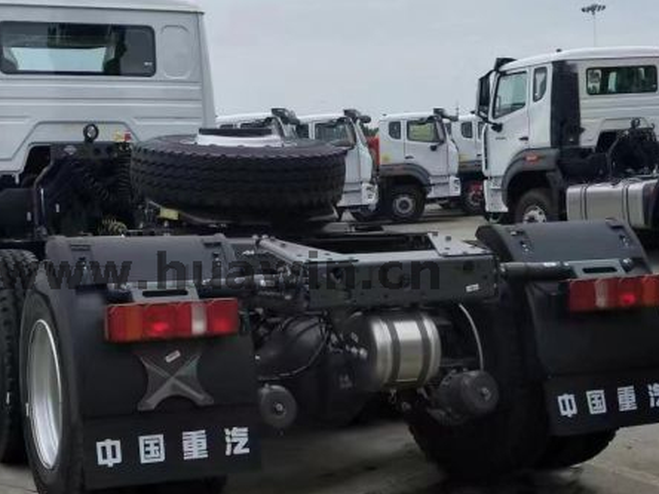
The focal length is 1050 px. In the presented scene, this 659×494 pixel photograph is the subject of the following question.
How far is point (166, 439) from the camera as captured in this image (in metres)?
3.68

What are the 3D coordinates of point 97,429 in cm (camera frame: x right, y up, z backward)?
(-81, -64, -360)

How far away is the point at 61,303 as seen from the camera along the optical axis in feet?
12.4

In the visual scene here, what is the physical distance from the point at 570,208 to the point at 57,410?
11.2 meters

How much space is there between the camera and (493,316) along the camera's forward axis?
4493 millimetres

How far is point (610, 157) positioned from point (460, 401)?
1160 cm

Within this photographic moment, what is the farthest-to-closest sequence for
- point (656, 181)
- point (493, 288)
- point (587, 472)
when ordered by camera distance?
1. point (656, 181)
2. point (587, 472)
3. point (493, 288)

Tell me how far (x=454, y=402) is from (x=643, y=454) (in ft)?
5.76

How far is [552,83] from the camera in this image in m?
15.0

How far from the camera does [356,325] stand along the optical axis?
4172 millimetres

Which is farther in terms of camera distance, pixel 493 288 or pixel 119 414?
pixel 493 288

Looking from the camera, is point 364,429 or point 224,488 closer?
point 224,488

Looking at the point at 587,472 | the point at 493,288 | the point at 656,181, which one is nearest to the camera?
the point at 493,288

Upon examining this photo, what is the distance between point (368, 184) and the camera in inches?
849

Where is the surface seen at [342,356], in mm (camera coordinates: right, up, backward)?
(46, -433, -4164)

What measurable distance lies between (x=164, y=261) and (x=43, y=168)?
3065mm

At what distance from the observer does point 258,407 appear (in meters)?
3.83

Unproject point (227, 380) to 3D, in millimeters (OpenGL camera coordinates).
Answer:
(-364, -477, -3735)

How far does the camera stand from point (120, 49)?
701 cm

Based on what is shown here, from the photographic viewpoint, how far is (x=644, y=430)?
597 centimetres

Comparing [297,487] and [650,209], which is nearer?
[297,487]

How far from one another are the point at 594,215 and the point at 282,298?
10915mm

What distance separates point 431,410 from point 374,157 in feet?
61.4
